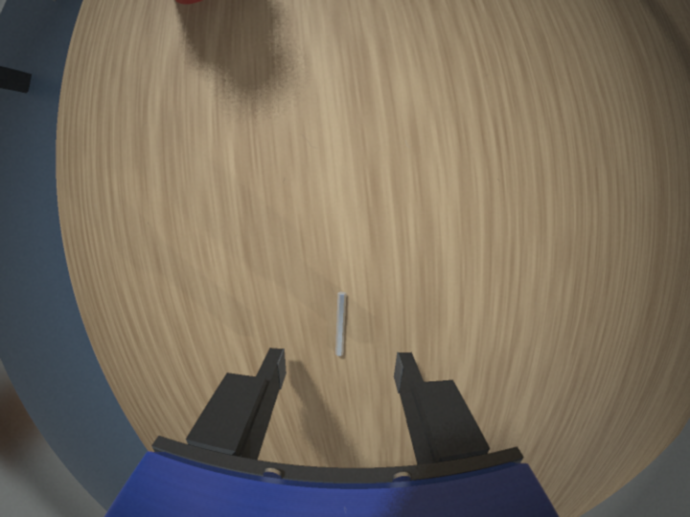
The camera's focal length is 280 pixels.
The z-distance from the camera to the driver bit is 0.14m.
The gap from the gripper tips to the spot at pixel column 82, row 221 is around 0.19m.
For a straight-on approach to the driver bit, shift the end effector 0.00m to the right and 0.02m up.
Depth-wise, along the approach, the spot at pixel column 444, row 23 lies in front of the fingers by 0.01m.
